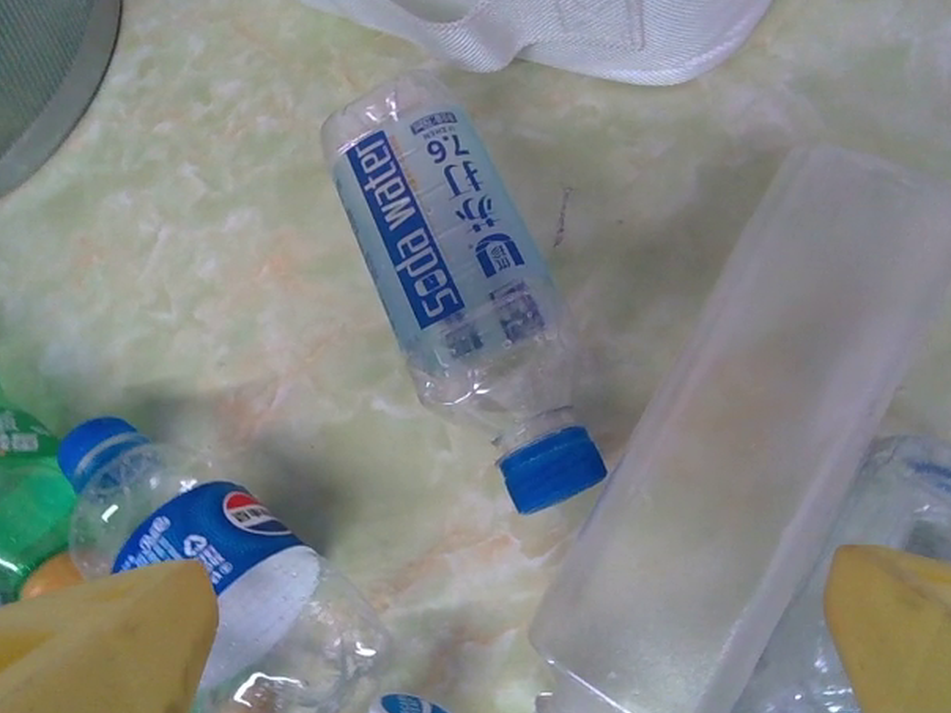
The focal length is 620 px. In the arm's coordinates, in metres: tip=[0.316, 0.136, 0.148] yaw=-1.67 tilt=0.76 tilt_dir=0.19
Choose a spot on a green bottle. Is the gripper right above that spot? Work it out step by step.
Green bottle: pixel (35, 491)
Spot straight below the gripper: (618, 547)
Offset right in the image ≈ -0.223 m
Offset up in the image ≈ 0.024 m
Image right, in the arm's axes = (cos(yaw), sin(yaw)) = (cos(-1.67), sin(-1.67)) = (-0.099, -0.995)
Image up, in the arm's axes = (-sin(yaw), cos(yaw)) = (0.995, -0.099)
Move = offset right · image right + offset up · image up = -0.223 · (-0.099, -0.995) + 0.024 · (0.995, -0.099) = (0.046, 0.220) m
Target = tip + move = (0.316, 0.136) + (0.046, 0.220) = (0.362, 0.356) m
Length of the move = √(0.046² + 0.220²) = 0.225 m
Lined up (within 0.02 m)? 0.225 ≥ 0.02, so no
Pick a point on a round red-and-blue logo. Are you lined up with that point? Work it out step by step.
Round red-and-blue logo: pixel (244, 512)
Spot straight below the gripper: (618, 547)
Offset right in the image ≈ -0.126 m
Offset up in the image ≈ 0.015 m
Image right, in the arm's axes = (cos(yaw), sin(yaw)) = (cos(-1.67), sin(-1.67)) = (-0.099, -0.995)
Image up, in the arm's axes = (-sin(yaw), cos(yaw)) = (0.995, -0.099)
Move = offset right · image right + offset up · image up = -0.126 · (-0.099, -0.995) + 0.015 · (0.995, -0.099) = (0.027, 0.124) m
Target = tip + move = (0.316, 0.136) + (0.027, 0.124) = (0.343, 0.260) m
Length of the move = √(0.027² + 0.124²) = 0.127 m
Lined up (within 0.02 m)? 0.127 ≥ 0.02, so no
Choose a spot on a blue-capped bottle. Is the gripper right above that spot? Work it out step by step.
Blue-capped bottle: pixel (468, 295)
Spot straight below the gripper: (618, 547)
Offset right in the image ≈ -0.036 m
Offset up in the image ≈ 0.079 m
Image right, in the arm's axes = (cos(yaw), sin(yaw)) = (cos(-1.67), sin(-1.67)) = (-0.099, -0.995)
Image up, in the arm's axes = (-sin(yaw), cos(yaw)) = (0.995, -0.099)
Move = offset right · image right + offset up · image up = -0.036 · (-0.099, -0.995) + 0.079 · (0.995, -0.099) = (0.082, 0.028) m
Target = tip + move = (0.316, 0.136) + (0.082, 0.028) = (0.398, 0.164) m
Length of the move = √(0.082² + 0.028²) = 0.087 m
Lined up (within 0.02 m)? 0.087 ≥ 0.02, so no
